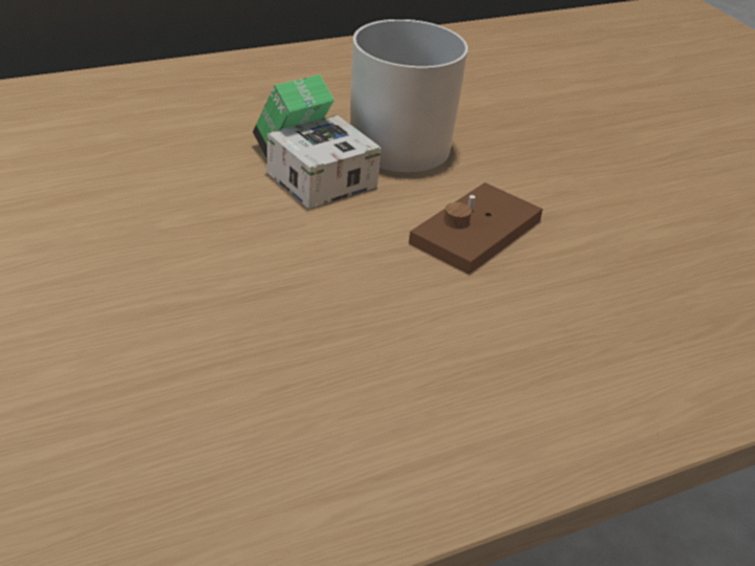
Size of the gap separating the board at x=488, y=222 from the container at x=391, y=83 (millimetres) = 64
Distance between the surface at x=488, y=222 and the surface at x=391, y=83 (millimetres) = 167
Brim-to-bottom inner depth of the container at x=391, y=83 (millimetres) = 115
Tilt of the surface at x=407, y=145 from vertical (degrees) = 3
